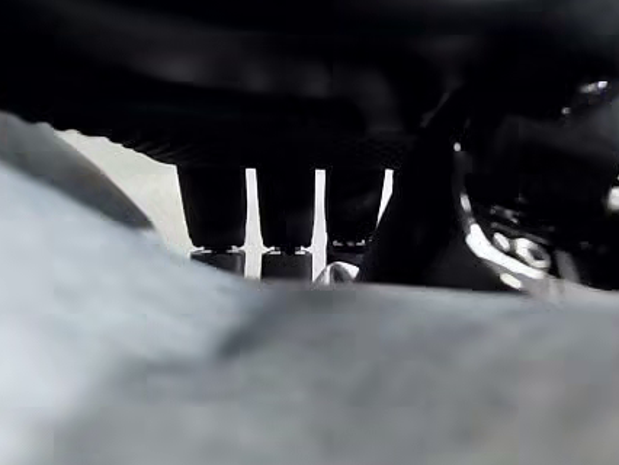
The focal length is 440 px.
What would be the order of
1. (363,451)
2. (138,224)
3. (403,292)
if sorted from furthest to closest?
(138,224), (403,292), (363,451)

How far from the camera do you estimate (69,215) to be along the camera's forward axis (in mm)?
73

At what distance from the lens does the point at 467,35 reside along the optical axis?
55 mm

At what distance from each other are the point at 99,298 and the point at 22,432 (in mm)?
21

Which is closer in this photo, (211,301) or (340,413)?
(340,413)

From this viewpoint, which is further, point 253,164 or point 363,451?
point 253,164

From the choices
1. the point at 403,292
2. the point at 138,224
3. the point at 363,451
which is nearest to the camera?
the point at 363,451

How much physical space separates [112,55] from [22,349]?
3.9 centimetres

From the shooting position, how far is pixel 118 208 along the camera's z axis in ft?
0.329

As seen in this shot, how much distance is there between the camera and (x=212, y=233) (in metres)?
0.139

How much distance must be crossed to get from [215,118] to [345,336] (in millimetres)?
41

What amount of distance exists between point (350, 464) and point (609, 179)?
0.177ft

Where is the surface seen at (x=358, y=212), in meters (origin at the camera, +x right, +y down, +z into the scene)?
(0.014, -0.006, 0.127)

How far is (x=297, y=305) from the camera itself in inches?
2.75

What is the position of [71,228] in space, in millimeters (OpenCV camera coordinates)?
(-35, -1, 70)

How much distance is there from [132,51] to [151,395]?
4.5cm

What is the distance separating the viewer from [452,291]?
0.207 ft

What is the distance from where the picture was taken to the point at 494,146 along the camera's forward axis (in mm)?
61

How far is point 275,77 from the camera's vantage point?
0.065 metres

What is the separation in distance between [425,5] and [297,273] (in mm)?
97

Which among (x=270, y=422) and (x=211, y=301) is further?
(x=211, y=301)

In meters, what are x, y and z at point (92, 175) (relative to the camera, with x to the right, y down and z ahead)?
(-0.049, -0.013, 0.106)

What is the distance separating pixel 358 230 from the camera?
0.438 ft
